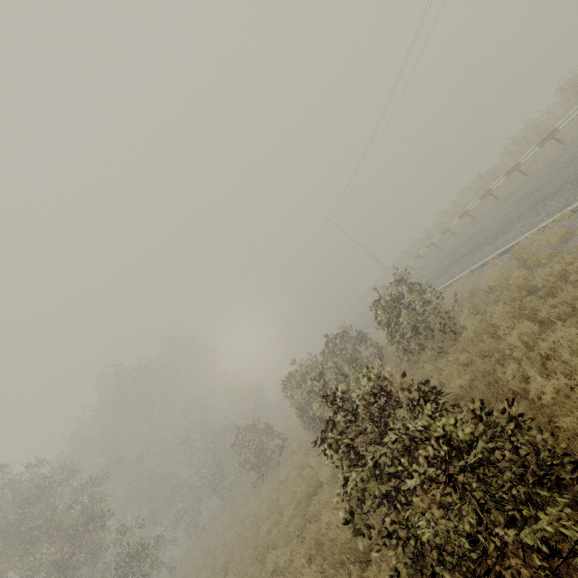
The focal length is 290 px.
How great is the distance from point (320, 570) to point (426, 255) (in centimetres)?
2536

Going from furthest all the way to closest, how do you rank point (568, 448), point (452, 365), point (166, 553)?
point (166, 553) → point (452, 365) → point (568, 448)

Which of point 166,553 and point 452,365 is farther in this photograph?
point 166,553

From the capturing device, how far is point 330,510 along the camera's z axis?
8.39 m

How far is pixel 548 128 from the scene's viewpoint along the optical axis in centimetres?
1734

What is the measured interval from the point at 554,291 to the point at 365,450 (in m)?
5.97

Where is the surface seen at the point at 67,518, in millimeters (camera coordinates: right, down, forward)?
(-8721, 9040, 11367)

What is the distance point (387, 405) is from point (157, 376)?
3034 centimetres

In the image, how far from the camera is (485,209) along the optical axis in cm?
1866

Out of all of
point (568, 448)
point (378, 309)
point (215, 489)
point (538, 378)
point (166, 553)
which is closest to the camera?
point (568, 448)

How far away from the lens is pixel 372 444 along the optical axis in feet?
15.6

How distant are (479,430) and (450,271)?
44.8ft

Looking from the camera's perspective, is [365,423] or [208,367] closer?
[365,423]

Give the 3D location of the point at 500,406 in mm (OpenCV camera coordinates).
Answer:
(3973, 2211, 5422)

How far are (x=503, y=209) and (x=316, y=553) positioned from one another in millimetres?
16230

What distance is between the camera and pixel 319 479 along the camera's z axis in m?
10.7

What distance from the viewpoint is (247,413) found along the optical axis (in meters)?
34.6

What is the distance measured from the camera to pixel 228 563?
42.8 feet

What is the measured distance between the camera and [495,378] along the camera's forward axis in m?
6.36

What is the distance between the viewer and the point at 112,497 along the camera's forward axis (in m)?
23.8

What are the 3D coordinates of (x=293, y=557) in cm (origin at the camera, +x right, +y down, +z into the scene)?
(15, 786, 845)

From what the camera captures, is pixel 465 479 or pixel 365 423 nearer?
pixel 465 479

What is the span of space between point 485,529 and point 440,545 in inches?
35.4
